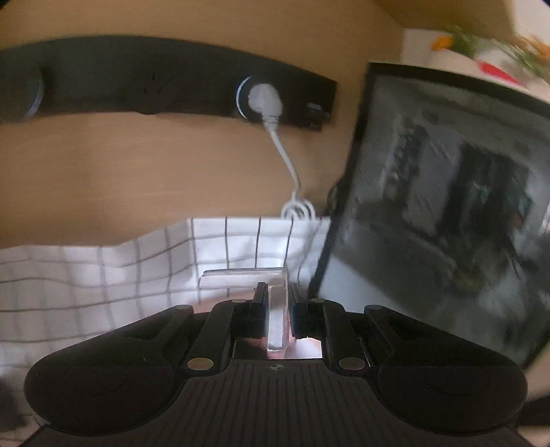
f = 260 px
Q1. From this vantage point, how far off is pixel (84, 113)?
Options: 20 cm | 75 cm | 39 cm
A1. 20 cm

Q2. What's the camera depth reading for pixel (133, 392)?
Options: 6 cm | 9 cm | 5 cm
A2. 5 cm

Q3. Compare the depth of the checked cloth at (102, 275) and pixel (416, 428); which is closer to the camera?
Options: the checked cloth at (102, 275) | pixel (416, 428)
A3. pixel (416, 428)

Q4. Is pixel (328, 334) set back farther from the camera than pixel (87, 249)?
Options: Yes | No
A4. No

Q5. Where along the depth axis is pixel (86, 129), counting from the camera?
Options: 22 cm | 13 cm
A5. 22 cm

